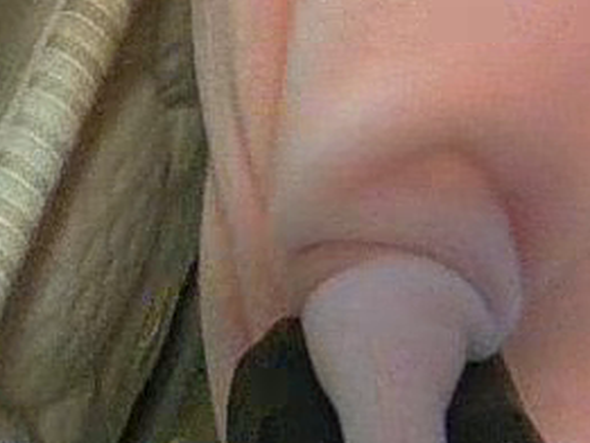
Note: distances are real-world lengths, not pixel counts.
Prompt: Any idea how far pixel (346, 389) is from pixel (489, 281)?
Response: It's about 0.017 meters.

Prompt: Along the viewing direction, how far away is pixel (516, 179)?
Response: 0.080 meters or so.

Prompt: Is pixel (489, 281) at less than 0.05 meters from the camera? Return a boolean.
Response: false

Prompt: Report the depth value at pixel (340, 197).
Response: Maybe 0.080 meters.

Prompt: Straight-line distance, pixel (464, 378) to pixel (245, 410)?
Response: About 0.017 meters, straight-line.

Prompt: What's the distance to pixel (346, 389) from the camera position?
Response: About 0.069 meters from the camera.

